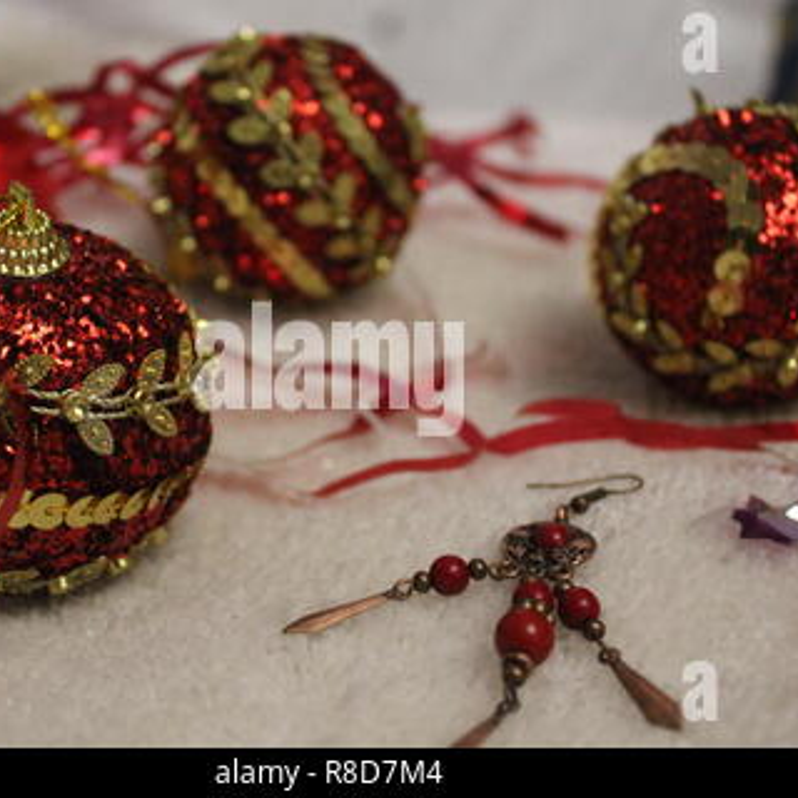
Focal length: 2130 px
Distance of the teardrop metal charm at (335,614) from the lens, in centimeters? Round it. About 36 centimeters.
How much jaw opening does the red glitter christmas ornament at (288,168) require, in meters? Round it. The red glitter christmas ornament at (288,168): about 0.06 meters.
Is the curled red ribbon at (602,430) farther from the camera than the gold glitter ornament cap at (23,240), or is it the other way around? The curled red ribbon sits farther back.
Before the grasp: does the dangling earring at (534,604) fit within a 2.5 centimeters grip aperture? No
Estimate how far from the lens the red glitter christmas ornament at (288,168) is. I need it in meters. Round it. The depth is 0.41 meters.
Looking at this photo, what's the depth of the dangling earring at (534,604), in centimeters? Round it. 35 centimeters or so.
